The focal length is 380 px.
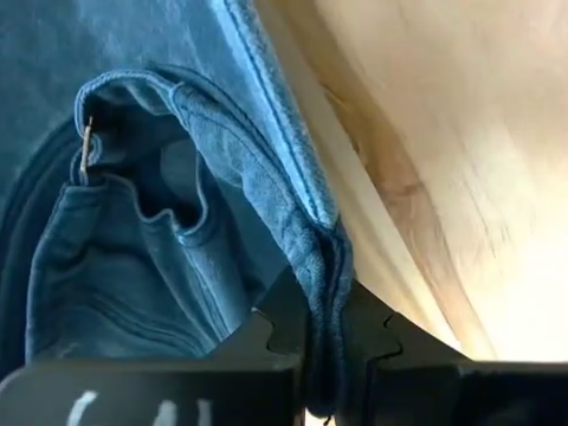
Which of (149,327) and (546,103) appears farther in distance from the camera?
(149,327)

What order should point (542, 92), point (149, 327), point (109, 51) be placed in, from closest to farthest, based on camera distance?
point (542, 92) → point (109, 51) → point (149, 327)

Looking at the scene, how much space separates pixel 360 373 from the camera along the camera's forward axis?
0.213ft

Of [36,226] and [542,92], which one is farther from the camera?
[36,226]

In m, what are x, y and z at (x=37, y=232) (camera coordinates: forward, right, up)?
(0.168, -0.109, -0.009)

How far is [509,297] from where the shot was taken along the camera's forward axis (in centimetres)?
14.3

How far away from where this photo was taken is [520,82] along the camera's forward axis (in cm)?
10.8

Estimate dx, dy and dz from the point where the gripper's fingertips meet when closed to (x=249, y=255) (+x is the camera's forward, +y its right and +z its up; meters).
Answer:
(0.031, -0.023, 0.005)

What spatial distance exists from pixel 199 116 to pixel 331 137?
45 millimetres

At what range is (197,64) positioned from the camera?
4.78 inches

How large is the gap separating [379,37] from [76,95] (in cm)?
11.3

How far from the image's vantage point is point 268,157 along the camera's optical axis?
0.106m

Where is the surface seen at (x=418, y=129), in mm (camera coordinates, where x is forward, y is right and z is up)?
(122, 43, 27)

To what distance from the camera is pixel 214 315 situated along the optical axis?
152mm

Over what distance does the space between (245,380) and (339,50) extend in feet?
0.350

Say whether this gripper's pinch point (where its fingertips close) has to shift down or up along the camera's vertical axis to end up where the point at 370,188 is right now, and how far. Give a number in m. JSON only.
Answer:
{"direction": "up", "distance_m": 0.029}

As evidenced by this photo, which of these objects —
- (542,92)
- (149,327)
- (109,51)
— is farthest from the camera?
(149,327)

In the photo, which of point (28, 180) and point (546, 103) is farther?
point (28, 180)

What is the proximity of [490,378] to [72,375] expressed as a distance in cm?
3.8

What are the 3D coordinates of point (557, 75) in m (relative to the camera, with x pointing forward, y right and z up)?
(0.105, 0.075, 0.038)

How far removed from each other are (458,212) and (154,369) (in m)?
0.123

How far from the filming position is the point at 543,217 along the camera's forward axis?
0.125 m

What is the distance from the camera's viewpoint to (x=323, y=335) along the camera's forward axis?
8.0cm

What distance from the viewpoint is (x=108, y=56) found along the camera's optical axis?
0.135m

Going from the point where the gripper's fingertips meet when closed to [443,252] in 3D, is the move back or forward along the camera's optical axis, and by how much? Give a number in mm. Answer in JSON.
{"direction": "forward", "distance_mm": 32}

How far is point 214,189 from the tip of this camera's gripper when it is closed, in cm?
5.4

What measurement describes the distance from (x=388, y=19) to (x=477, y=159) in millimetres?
51
